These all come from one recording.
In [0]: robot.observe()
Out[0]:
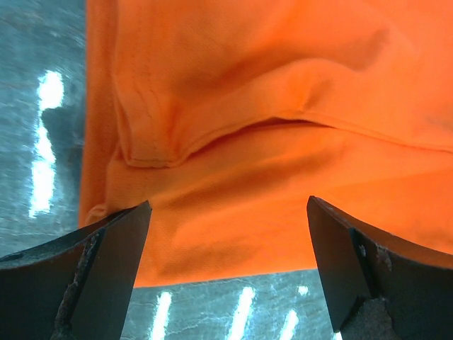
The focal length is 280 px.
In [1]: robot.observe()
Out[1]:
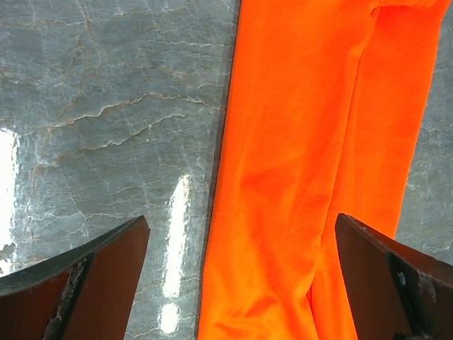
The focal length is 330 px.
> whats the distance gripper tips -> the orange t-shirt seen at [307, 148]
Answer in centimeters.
14.2 centimetres
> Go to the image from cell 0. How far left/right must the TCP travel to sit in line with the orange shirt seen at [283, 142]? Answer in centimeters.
right 3.3 centimetres
